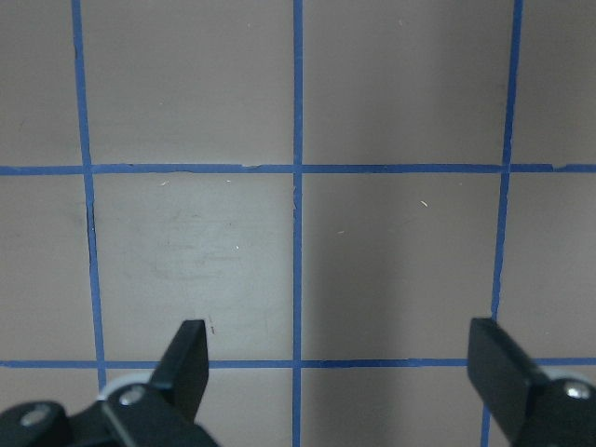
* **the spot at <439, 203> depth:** 51.2 centimeters.
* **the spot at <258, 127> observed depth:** 49.5 centimeters.
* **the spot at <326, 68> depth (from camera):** 48.7 centimeters.
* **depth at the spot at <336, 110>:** 49.4 centimeters.
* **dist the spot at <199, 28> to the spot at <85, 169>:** 20.6 centimeters.
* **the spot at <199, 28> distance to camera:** 47.9 centimeters.
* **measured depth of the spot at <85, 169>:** 50.0 centimeters.
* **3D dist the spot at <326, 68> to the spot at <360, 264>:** 23.0 centimeters.
